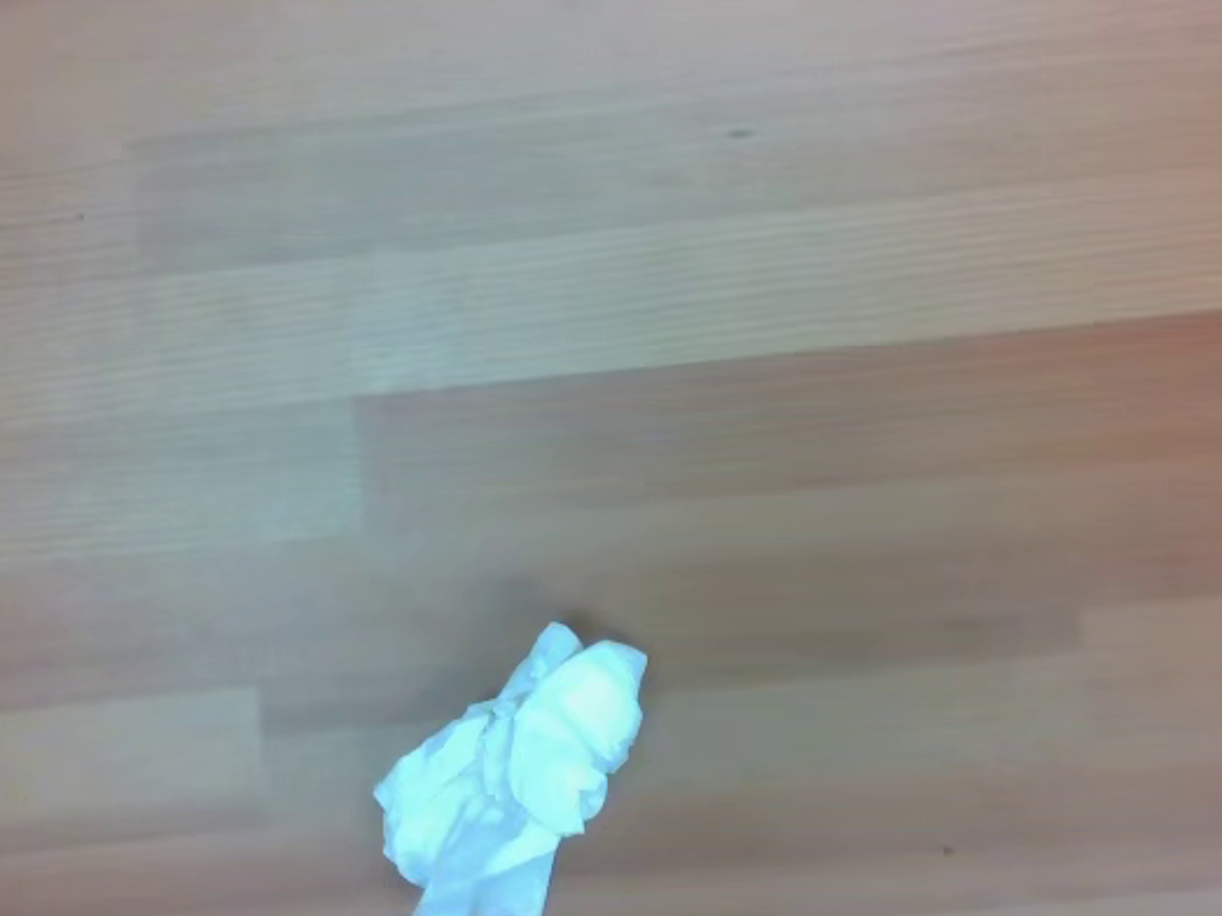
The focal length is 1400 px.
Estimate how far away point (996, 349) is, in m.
0.391
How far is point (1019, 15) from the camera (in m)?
0.390
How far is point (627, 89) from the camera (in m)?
0.391
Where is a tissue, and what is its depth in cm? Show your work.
Location: (515, 790)
Edges: (418, 887), (642, 685)
Size in pixels = √((642 − 418)² + (887 − 685)²) = 302 px
Physical size ≈ 8.1 cm
Depth = focal length × physical size / size in pixels = 1400 × 8.1 / 302 = 37.5 cm
